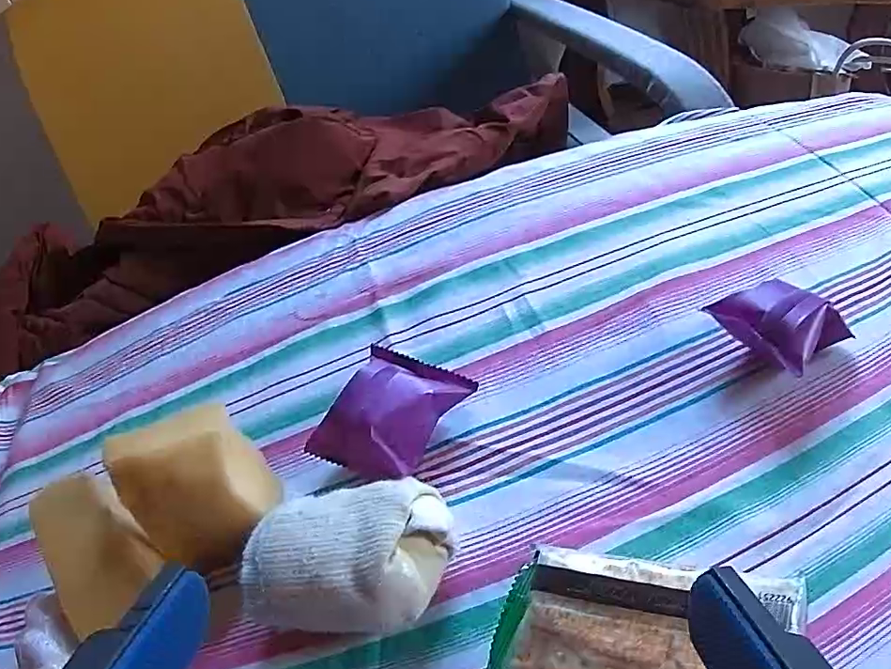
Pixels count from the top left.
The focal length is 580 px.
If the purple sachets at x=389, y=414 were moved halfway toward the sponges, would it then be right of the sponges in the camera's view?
Yes
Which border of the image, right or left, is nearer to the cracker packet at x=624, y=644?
Right
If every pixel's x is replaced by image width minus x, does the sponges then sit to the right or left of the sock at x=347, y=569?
Right
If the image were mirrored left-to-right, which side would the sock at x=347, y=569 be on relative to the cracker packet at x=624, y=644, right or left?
Right
